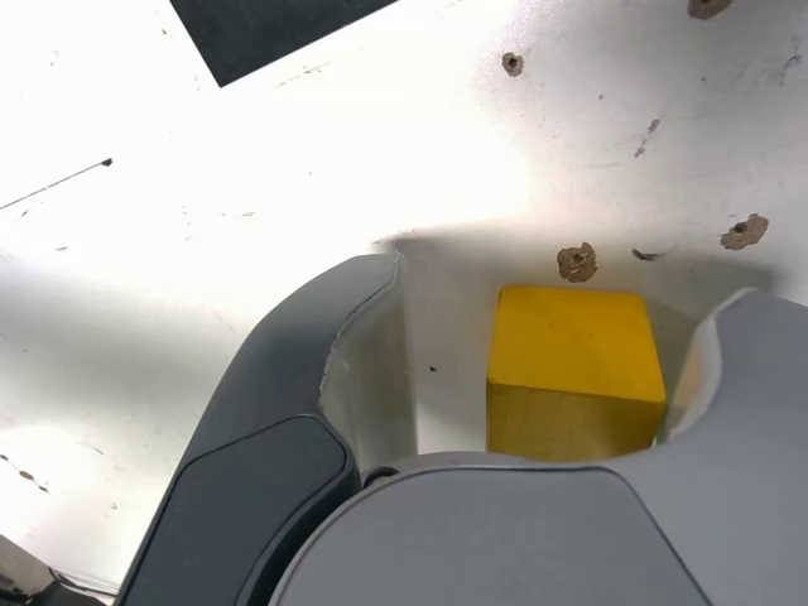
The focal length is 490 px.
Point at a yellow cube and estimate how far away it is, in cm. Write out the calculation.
Pixel: (576, 388)
Opposite edges: (489, 371), (661, 380)
Size in pixels = sqrt((661 - 489)**2 + (380 - 371)**2) = 172 px
Real size ~ 3.8 cm
Depth = focal length * real size / size in pixels = 490 * 3.8 / 172 = 10.8 cm
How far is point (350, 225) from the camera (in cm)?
14.8
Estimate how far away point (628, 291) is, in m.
0.139
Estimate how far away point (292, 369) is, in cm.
8.4
